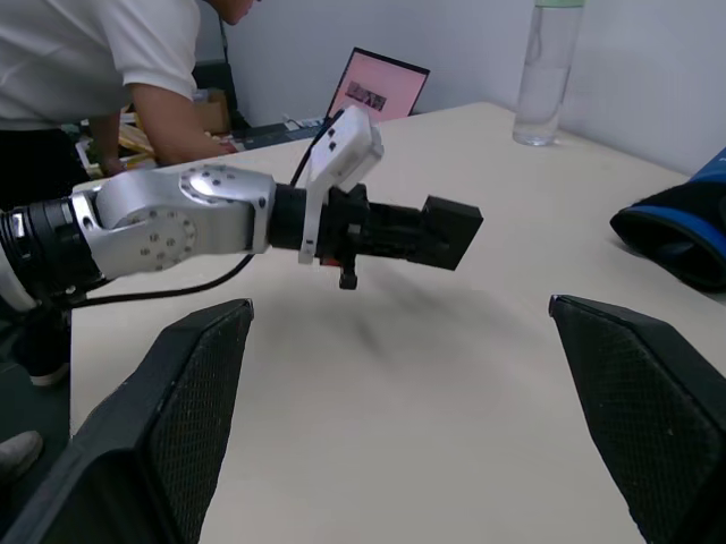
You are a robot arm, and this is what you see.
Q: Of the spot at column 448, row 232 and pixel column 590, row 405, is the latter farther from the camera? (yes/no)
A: No.
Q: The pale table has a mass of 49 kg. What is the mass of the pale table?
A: The pale table has a mass of 49 kg.
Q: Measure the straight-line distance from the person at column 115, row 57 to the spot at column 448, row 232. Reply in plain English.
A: The real-world distance between the person at column 115, row 57 and the spot at column 448, row 232 is approximately 70.7 cm.
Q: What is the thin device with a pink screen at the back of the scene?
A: A laptop
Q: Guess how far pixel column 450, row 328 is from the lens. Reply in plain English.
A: In camera coordinates, pixel column 450, row 328 has a depth of 36.7 cm.
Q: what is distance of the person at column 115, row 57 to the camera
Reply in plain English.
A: From where the picture was taken, the person at column 115, row 57 is about 73.9 cm away.
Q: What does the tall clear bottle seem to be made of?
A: Clear plastic or glass
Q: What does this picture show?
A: A silver and black robot arm reaches over a pale table, with a clear bottle, a black and blue item and a laptop around it, while a person in a white shirt leans over in the background.
